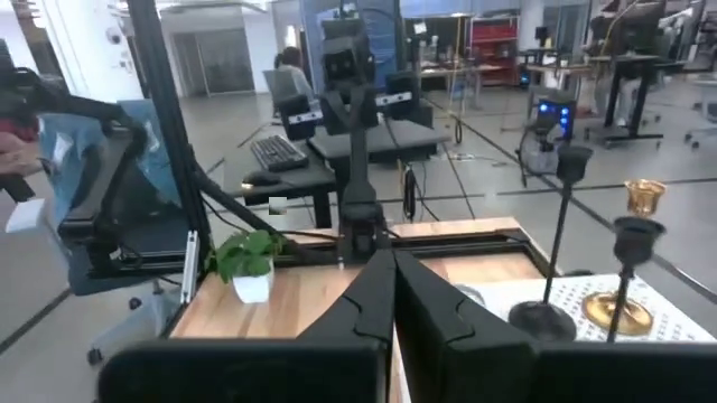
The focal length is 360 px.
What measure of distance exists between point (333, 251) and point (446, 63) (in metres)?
4.780

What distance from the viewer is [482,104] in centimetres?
525.3

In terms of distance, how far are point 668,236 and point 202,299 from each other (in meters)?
2.790

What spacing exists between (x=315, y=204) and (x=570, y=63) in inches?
179.70

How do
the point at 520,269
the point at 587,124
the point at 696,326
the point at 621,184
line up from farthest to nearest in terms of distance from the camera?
the point at 587,124 → the point at 621,184 → the point at 520,269 → the point at 696,326

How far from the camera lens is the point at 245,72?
15.127 ft

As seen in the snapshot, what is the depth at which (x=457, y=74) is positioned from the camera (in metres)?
5.031

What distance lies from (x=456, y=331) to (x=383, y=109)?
46.7cm

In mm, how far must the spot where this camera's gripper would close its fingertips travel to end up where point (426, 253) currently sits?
737

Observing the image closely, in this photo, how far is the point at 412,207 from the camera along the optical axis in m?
1.777

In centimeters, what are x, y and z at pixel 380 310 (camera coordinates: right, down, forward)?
(0.4, 2.0, 6.9)

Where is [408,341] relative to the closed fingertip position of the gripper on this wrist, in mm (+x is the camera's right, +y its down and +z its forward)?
(1, 13, -26)

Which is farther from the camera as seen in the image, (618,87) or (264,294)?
(618,87)

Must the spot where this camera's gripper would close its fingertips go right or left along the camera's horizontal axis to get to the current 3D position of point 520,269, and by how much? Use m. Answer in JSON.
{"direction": "right", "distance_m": 0.330}

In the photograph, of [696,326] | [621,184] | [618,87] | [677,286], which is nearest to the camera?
[696,326]

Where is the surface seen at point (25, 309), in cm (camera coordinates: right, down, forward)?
(-193.1, 61.6, 210.7)

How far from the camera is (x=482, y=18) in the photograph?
485.7 centimetres

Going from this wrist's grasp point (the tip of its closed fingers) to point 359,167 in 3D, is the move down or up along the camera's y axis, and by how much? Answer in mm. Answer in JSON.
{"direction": "up", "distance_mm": 95}

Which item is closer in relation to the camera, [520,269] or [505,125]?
[520,269]

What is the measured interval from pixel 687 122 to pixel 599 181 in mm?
2423

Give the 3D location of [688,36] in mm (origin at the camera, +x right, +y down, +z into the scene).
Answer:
(3727, -1885, 4107)

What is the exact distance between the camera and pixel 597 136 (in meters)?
4.045

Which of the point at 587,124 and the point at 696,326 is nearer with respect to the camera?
the point at 696,326

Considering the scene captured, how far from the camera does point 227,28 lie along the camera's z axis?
172.41 inches

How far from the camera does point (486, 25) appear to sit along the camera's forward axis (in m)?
4.890

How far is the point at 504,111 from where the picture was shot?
5051 millimetres

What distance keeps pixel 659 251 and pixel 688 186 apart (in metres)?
1.225
